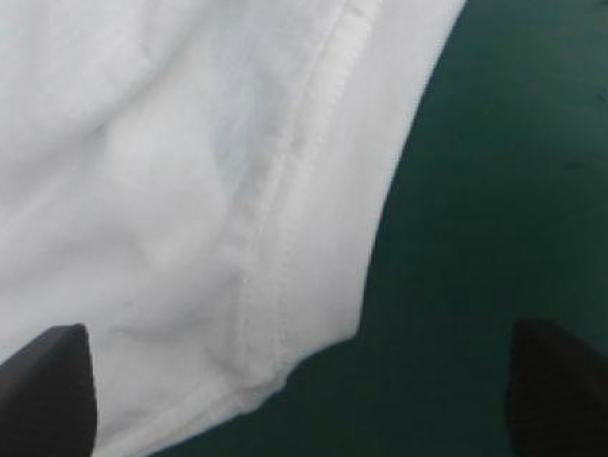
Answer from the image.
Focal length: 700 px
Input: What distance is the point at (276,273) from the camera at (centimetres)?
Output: That's 17.1 centimetres.
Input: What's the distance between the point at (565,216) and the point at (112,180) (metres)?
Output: It comes to 0.107 metres.
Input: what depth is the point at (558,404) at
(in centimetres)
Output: The depth is 10.3 centimetres.
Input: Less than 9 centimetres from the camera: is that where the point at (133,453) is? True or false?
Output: False
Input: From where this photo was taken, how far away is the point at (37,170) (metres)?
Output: Maybe 0.178 metres.
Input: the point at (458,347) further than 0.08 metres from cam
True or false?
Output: True
